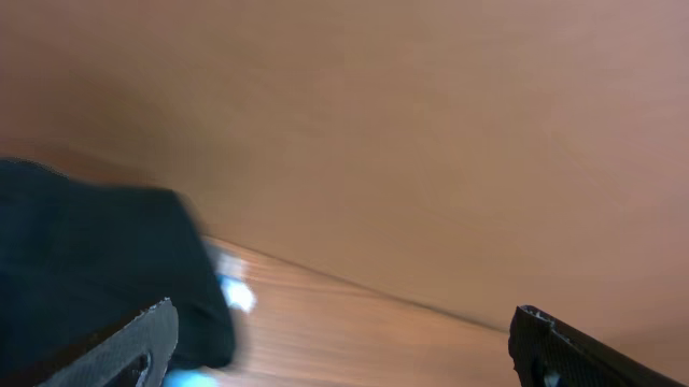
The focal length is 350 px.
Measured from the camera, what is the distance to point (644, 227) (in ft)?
1.567

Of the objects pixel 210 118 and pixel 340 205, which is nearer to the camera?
pixel 210 118

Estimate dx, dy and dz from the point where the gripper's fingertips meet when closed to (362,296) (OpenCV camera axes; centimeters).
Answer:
(3.0, 14.7, 52.6)

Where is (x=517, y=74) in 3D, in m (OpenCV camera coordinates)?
(0.141, -0.099, 0.285)

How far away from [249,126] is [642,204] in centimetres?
48.1

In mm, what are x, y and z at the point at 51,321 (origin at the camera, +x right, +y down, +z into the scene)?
(-186, 81, 219)

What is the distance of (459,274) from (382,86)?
40.8 centimetres

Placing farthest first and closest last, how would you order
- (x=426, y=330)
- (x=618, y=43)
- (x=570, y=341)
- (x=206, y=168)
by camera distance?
(x=426, y=330), (x=206, y=168), (x=618, y=43), (x=570, y=341)

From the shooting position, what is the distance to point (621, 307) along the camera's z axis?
73.8 cm

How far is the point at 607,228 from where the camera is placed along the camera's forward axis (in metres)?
0.479

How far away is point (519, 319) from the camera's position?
0.091m

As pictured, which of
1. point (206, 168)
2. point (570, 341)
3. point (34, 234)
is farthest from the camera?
point (206, 168)

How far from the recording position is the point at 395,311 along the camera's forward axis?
655 mm

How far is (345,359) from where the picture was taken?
53.2 cm

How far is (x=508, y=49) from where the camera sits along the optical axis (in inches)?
10.51

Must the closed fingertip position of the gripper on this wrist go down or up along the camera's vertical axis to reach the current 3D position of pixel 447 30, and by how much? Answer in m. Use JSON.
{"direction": "up", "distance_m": 0.154}

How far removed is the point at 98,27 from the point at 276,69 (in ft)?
0.430

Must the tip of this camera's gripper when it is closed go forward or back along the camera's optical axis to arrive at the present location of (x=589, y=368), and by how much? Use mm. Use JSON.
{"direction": "back", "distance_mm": 30}

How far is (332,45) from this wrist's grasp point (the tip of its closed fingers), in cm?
22.5

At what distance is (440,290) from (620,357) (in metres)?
0.614

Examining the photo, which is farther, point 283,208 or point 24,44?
point 283,208

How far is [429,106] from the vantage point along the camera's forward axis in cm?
31.1

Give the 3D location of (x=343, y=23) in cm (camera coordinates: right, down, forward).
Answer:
(-0.1, -12.4, 25.1)

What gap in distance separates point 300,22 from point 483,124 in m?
0.189

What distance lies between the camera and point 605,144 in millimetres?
348

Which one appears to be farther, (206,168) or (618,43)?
(206,168)

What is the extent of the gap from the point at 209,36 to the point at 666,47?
0.348m
